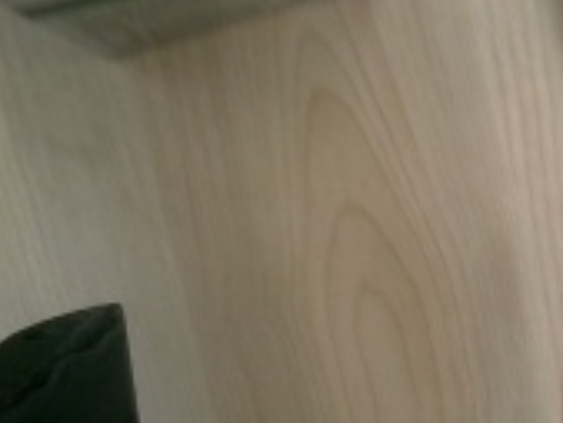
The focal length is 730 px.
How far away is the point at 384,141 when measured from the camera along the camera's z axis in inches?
7.39

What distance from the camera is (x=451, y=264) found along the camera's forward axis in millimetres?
185

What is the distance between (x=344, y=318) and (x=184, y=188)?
0.053m

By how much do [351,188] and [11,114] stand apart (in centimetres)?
8.7

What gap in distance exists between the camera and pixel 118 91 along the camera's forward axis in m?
0.197

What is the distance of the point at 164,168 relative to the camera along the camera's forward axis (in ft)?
0.643

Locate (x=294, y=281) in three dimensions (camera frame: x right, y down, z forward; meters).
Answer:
(0.004, 0.018, 0.191)

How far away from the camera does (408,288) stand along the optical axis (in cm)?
18.7

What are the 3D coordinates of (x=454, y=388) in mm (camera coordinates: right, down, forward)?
(46, 47, 185)

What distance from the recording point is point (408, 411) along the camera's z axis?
0.187 m

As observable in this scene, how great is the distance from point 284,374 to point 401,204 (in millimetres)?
54

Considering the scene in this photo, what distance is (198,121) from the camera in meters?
0.195

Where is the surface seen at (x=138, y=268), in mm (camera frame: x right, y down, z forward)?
(-36, 15, 197)

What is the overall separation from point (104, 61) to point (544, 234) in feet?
0.393

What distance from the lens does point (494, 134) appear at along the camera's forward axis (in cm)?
18.4

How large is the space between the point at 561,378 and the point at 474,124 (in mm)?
71

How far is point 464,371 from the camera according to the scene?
0.185m

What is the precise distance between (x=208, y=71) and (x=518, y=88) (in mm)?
79
